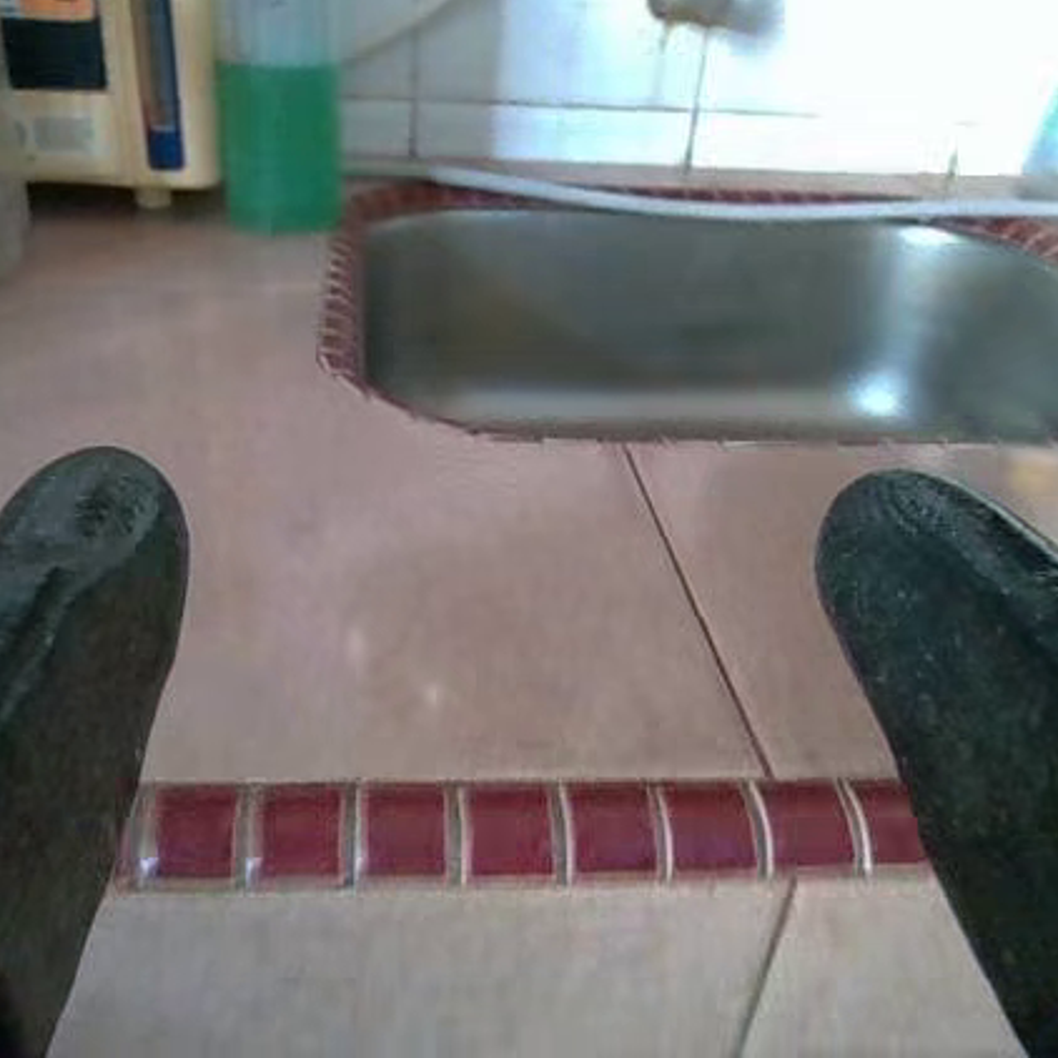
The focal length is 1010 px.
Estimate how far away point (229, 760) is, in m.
0.202
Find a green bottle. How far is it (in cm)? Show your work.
Location: (279, 43)
Edge pixels: (220, 44), (332, 42)
Span in the image = sqrt((332 - 220)**2 + (44 - 42)**2) = 112 px
True span ~ 5.3 cm
Distance = focal length * true span / span in the image = 1010 * 5.3 / 112 = 47.8 cm
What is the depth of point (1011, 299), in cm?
59.8
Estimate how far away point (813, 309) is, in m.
0.664
